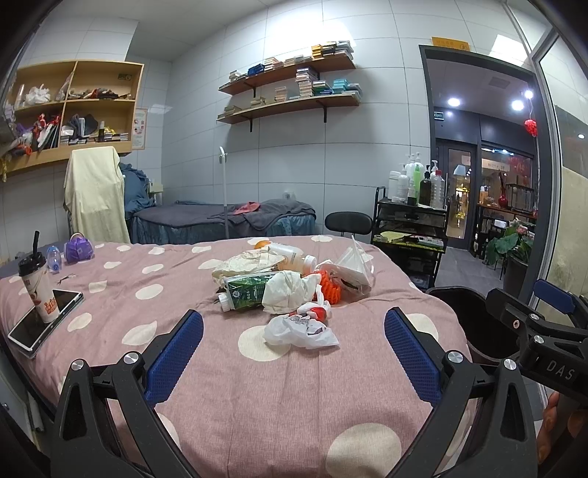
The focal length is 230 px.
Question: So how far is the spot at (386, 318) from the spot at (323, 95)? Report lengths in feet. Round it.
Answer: 5

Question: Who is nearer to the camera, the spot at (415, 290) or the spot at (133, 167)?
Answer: spot at (415, 290)

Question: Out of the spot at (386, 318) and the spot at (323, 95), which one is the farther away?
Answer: spot at (323, 95)

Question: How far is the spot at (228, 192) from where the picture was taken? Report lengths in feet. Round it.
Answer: 7

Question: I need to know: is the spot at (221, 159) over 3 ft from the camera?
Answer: Yes.

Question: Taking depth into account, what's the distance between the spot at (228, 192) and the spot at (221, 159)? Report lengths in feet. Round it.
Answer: 3

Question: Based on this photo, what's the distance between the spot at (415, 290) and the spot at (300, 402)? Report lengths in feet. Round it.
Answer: 1

